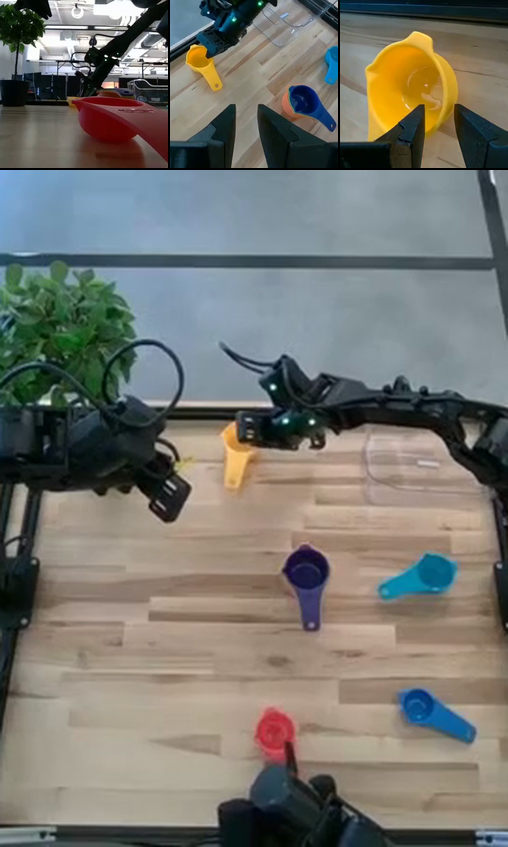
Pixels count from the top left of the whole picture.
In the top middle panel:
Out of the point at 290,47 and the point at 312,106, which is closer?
the point at 312,106

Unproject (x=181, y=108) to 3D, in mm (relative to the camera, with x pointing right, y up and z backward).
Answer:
(-190, -63, -372)

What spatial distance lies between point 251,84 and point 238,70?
0.058 m

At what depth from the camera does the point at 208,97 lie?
1.311 ft

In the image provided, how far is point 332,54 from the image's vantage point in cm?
51.7

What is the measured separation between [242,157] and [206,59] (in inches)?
10.96

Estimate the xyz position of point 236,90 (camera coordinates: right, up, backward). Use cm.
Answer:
(-5.2, -1.9, -42.5)

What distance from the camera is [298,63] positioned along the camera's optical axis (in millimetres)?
511

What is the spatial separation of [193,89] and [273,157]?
366 mm

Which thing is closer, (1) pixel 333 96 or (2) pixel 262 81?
(2) pixel 262 81

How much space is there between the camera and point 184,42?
429 millimetres

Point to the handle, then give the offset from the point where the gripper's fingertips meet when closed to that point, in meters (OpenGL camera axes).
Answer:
(212, 80), offset (-0.104, 0.030, -0.276)

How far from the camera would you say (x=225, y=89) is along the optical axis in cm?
42.0

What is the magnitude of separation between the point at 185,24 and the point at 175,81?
1.310 m

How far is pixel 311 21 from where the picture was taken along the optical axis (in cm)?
60.3

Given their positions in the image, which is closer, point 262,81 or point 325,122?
point 325,122

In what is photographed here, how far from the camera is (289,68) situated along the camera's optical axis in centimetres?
49.5

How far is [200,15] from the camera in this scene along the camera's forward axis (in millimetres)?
1545
